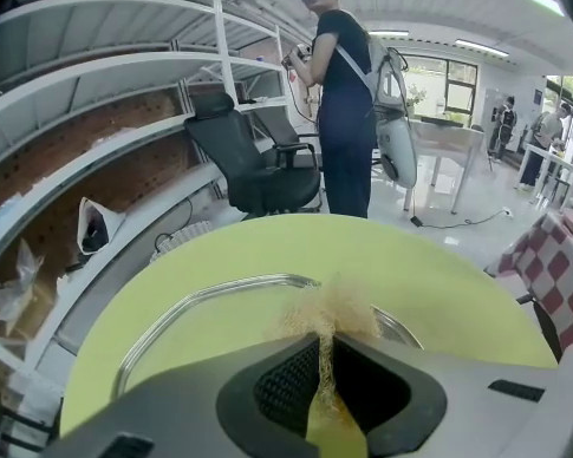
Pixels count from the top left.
The surface at (398, 230) sits 22.2cm from the camera.
Looking through the camera, the surface at (416, 97) is about 123.9cm away.
Measured from the camera, the closer of the surface at (437, 331) and the surface at (255, 97) is the surface at (437, 331).
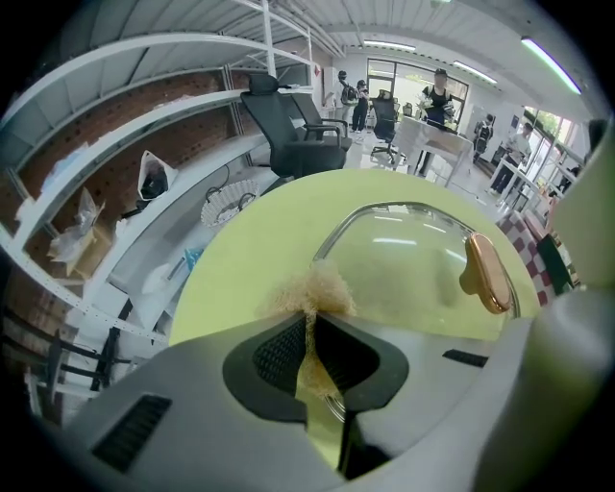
The surface at (369, 171) sits 30.5cm from the camera.
Looking through the camera, the surface at (362, 188) is about 26.1cm away.
Measured from the camera, the closer of the surface at (370, 233) and the surface at (411, 261) is the surface at (411, 261).
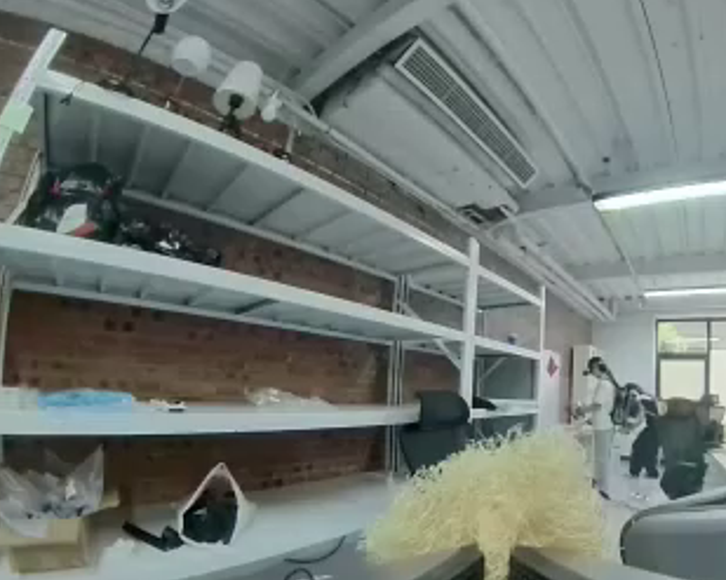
The surface at (339, 130) sits 224.0cm from the camera.
Looking through the camera, the surface at (527, 88) is about 192.4cm away.
Measured from the camera, the closer of the surface at (633, 360) and the surface at (238, 318) is the surface at (238, 318).
